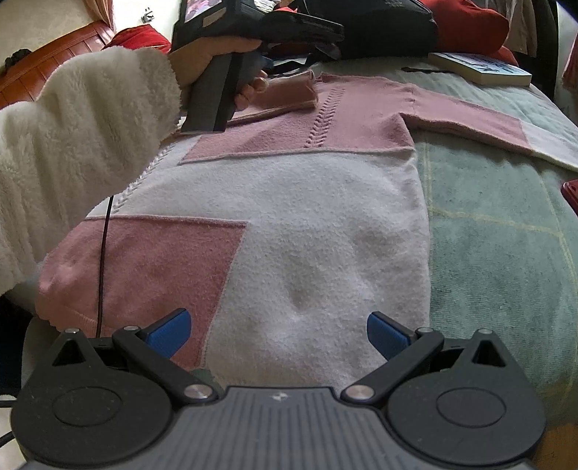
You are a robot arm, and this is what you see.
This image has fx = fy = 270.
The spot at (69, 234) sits 12 in from the camera.
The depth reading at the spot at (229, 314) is 7 in.
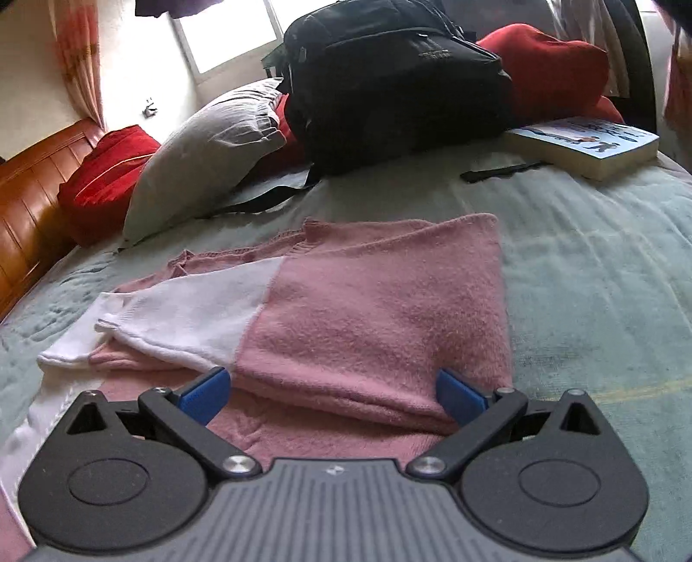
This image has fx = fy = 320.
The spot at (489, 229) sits 8 in from the camera.
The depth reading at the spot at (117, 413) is 3 in.
